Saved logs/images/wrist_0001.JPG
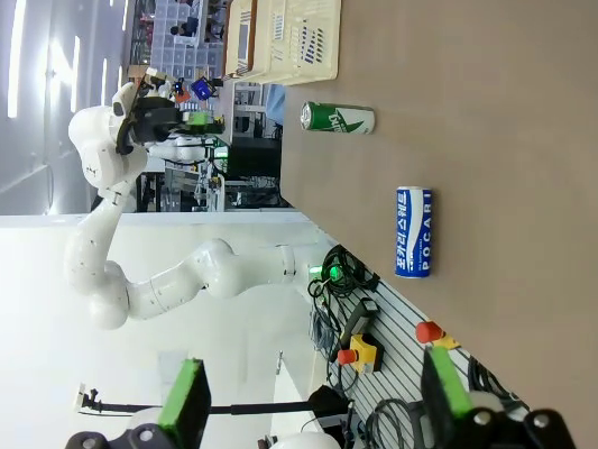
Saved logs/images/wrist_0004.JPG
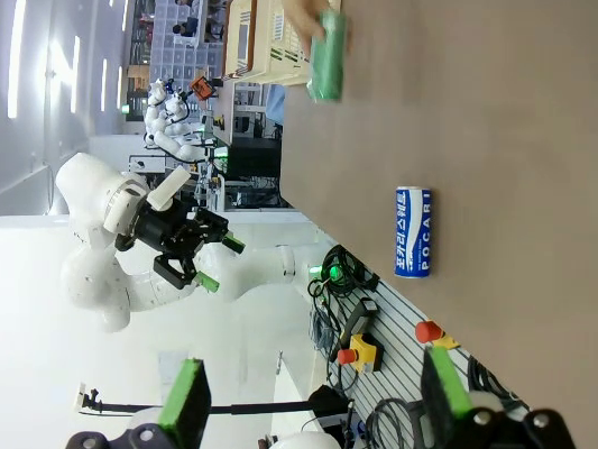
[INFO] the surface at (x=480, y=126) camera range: 48.0 cm
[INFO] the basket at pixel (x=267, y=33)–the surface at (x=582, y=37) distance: 63.7 cm
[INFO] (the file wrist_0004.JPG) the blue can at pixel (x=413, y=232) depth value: 57.2 cm
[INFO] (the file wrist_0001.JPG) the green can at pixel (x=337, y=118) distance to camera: 72.6 cm
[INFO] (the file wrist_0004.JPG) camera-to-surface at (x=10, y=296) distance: 171.2 cm
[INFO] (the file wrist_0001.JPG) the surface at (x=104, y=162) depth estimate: 77.0 cm
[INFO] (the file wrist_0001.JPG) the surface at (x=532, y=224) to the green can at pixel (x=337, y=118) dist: 42.1 cm
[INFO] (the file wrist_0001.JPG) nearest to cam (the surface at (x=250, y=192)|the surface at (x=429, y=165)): the surface at (x=429, y=165)
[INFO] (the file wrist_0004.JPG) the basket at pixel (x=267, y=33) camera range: 79.6 cm
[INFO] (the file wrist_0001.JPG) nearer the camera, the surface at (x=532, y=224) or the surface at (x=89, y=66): the surface at (x=532, y=224)
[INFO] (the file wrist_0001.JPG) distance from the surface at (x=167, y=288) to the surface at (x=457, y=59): 89.5 cm
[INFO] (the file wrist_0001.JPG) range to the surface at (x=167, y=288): 105.9 cm
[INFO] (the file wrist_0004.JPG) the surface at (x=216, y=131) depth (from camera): 314.0 cm
